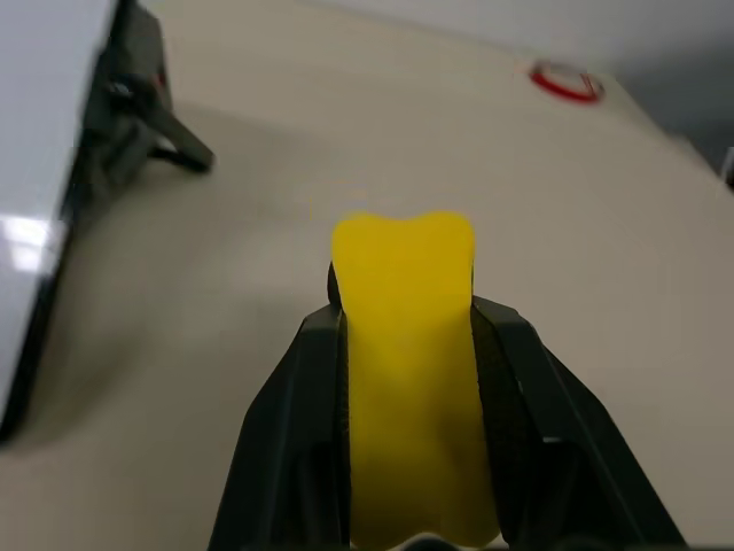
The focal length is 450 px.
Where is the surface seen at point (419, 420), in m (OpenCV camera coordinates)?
(0.010, 0.026, 0.080)

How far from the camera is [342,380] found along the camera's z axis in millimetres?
73

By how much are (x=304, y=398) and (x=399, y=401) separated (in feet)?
0.074

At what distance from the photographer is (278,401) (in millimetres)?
67

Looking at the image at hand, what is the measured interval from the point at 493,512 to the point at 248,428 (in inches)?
1.69

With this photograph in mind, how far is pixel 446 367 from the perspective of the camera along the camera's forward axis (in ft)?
0.276

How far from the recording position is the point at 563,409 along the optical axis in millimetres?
64

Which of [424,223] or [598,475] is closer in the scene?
[598,475]

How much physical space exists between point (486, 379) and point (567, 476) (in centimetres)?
2.0

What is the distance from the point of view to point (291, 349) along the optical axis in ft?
0.247

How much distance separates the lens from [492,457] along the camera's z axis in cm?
7.5

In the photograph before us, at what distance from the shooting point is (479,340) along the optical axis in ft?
0.273

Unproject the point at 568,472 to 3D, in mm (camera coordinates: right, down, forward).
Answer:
(29, 27, 62)

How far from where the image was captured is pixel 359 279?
91 millimetres

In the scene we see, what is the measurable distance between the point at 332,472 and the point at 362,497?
0.017 metres

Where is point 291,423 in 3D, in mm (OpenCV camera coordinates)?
(-10, 21, 63)

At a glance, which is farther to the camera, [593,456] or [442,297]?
[442,297]

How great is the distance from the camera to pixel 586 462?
6.0 centimetres
